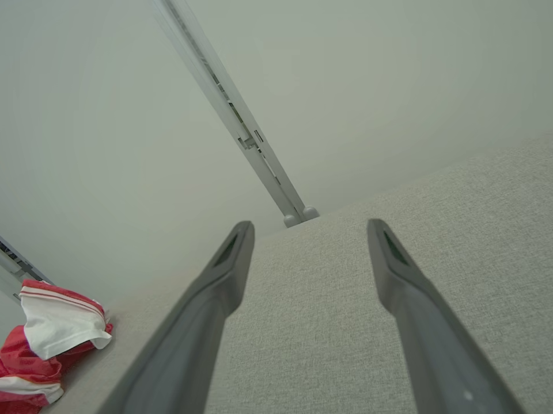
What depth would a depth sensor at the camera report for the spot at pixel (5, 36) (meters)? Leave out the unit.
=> 0.725
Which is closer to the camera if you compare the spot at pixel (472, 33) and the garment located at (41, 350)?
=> garment located at (41, 350)
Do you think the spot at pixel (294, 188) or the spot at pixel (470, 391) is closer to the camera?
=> spot at pixel (470, 391)
